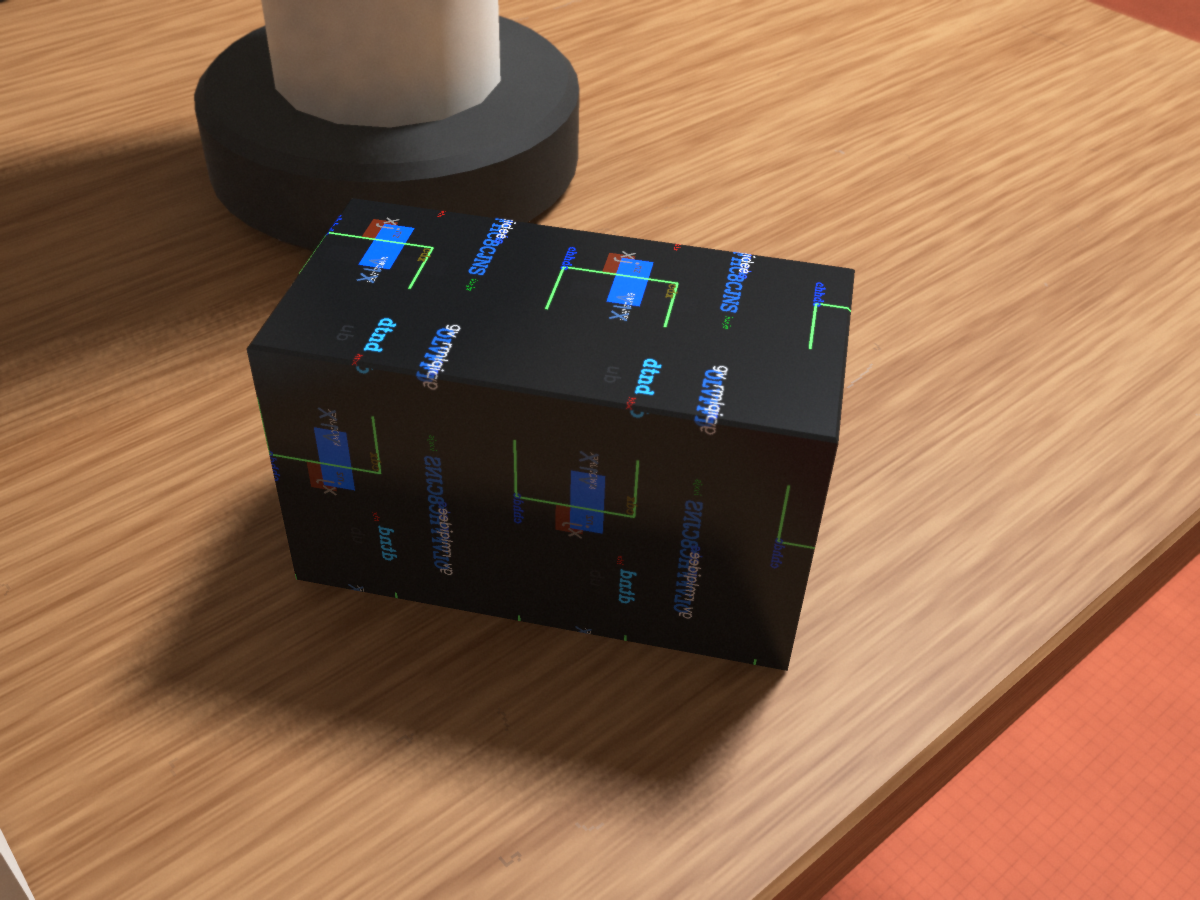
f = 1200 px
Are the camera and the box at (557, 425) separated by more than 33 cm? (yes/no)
No
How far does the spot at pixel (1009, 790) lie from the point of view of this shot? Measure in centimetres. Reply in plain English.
The photo places the spot at pixel (1009, 790) at a depth of 95.4 cm.
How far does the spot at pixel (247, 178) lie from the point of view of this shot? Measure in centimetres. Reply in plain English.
Looking through the camera, the spot at pixel (247, 178) is about 38.6 cm away.
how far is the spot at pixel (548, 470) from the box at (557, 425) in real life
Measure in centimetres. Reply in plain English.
A straight line from the box at (557, 425) to the spot at pixel (548, 470) would be 1.3 cm long.
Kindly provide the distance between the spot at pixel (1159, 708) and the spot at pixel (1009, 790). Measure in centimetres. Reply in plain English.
As the crow flies, the spot at pixel (1159, 708) to the spot at pixel (1009, 790) is 16.9 cm.
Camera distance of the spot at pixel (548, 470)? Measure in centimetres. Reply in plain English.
The z-distance from the camera to the spot at pixel (548, 470) is 24.9 cm.
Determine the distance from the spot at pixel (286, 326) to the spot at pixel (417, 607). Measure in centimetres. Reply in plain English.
Taking depth into account, the spot at pixel (286, 326) and the spot at pixel (417, 607) are 7.8 cm apart.
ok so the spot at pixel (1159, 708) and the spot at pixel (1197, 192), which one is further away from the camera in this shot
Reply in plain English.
Between the spot at pixel (1159, 708) and the spot at pixel (1197, 192), the more distant from the lens is the spot at pixel (1159, 708).
